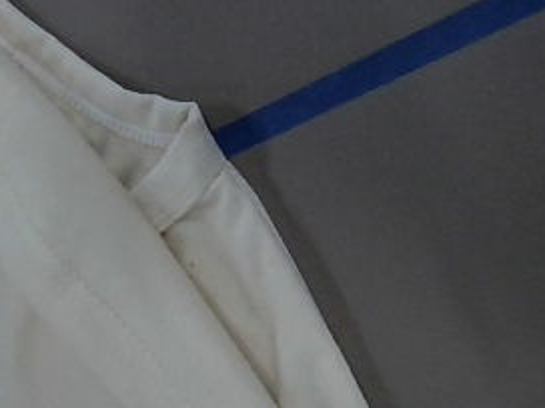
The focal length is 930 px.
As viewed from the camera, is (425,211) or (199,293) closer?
(425,211)

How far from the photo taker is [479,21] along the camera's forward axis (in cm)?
25.6

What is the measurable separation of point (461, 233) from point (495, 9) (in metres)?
0.063

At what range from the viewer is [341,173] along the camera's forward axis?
27.5 centimetres

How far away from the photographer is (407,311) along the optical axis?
270mm

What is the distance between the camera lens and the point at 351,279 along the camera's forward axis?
0.276 meters

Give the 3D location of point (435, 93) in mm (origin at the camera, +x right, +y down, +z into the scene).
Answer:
(46, -32, 262)

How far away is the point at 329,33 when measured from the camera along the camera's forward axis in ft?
0.897

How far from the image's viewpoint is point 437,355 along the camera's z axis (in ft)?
0.875

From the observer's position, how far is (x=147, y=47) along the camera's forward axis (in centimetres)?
29.9

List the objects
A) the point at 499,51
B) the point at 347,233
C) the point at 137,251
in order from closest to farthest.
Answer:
the point at 499,51, the point at 347,233, the point at 137,251

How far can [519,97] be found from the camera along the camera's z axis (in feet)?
0.832

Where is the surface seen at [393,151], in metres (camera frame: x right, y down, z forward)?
(0.035, -0.015, 0.268)

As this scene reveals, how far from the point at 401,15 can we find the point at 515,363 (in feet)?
0.340

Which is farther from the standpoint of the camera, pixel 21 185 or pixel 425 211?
pixel 21 185

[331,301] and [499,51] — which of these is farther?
[331,301]

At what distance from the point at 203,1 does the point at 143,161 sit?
0.054m

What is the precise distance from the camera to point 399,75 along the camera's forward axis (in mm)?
266

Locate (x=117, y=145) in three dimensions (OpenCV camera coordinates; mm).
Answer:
(-50, -19, 300)

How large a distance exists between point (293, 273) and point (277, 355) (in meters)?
0.026

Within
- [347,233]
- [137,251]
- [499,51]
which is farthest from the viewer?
[137,251]

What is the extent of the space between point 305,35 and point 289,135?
30mm

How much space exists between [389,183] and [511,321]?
52 mm
